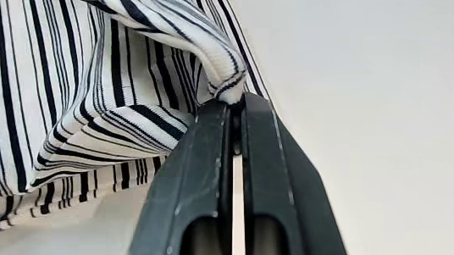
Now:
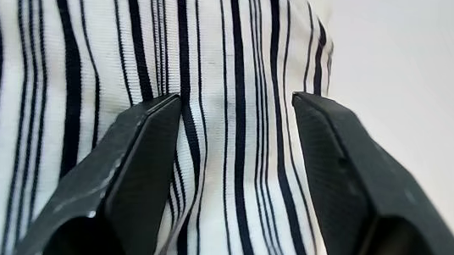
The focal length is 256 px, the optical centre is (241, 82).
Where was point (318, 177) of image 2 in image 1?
on the gripper
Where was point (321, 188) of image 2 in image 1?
on the gripper
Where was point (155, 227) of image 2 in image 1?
on the gripper
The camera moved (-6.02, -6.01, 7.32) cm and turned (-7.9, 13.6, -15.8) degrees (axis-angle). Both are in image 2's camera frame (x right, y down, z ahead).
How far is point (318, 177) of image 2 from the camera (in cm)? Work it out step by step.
In image 1: it moves with the camera, so can't triangulate
Depth: about 7.5 cm
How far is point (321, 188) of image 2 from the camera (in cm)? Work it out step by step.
In image 1: it moves with the camera, so can't triangulate
Depth: about 7.3 cm
